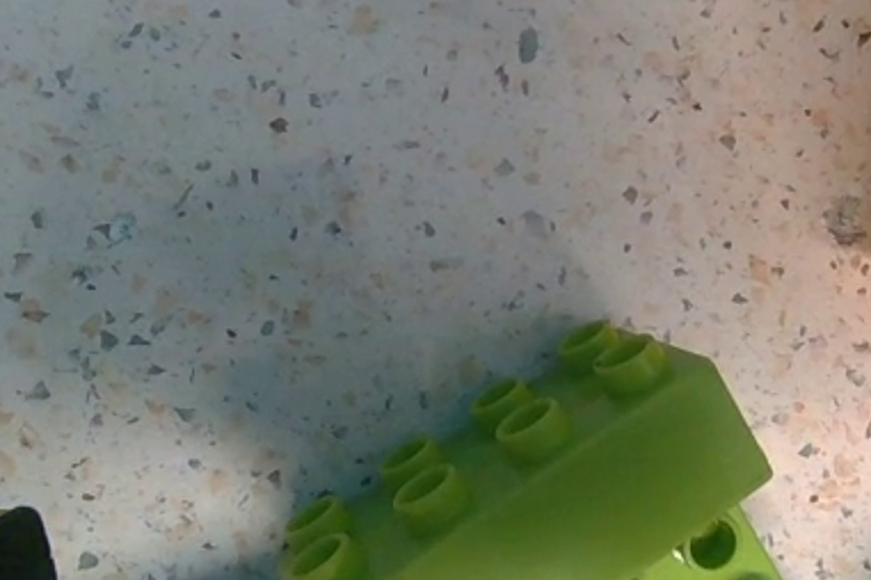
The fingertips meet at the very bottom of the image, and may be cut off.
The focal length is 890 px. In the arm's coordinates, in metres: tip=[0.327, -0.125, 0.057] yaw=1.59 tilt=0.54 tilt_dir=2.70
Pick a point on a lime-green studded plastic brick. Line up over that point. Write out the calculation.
Lime-green studded plastic brick: pixel (494, 533)
Spot straight below the gripper: (435, 508)
Gap right in the image: about 0.007 m
Gap up in the image: about -0.002 m
Image right, in the arm's axes = (cos(yaw), sin(yaw)) = (cos(1.59), sin(1.59)) = (-0.019, 1.000)
Image up, in the arm's axes = (-sin(yaw), cos(yaw)) = (-1.000, -0.019)
Move = gap right * image right + gap up * image up = 0.007 * (-0.019, 1.000) + (-0.002) * (-1.000, -0.019) = (0.002, 0.007) m
Goal = tip + move = (0.327, -0.125) + (0.002, 0.007) = (0.329, -0.118) m
Distance to move = sqrt(0.002^2 + 0.007^2) = 0.007 m
Lined up already (within 0.02 m)? 0.007 < 0.02, so yes
